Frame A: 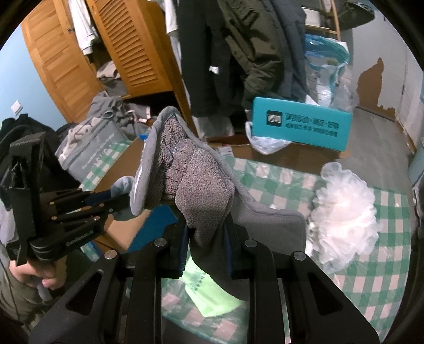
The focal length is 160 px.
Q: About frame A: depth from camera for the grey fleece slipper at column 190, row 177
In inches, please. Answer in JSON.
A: {"estimate_in": 4.1}
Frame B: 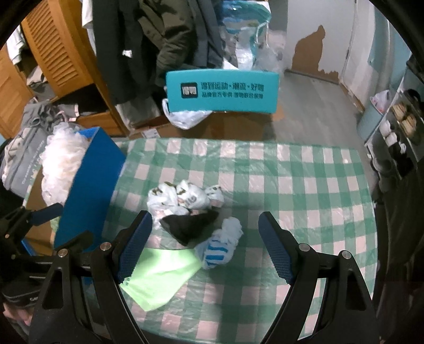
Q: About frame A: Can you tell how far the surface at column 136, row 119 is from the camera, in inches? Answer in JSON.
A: {"estimate_in": 41.6}
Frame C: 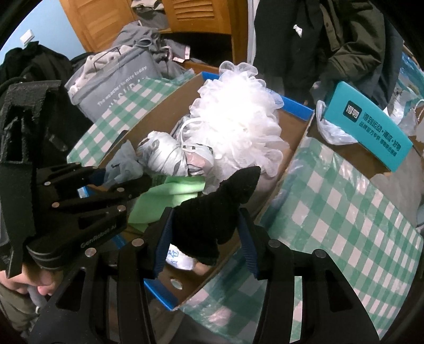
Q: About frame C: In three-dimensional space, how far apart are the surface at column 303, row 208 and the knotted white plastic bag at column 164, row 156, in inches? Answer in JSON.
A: {"estimate_in": 9.1}
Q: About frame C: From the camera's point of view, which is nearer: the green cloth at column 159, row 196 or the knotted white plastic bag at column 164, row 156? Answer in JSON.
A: {"estimate": "knotted white plastic bag"}
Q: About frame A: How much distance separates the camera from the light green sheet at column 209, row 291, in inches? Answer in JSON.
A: {"estimate_in": 9.0}
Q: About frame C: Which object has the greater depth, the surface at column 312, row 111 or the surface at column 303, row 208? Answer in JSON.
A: {"estimate": "surface at column 303, row 208"}
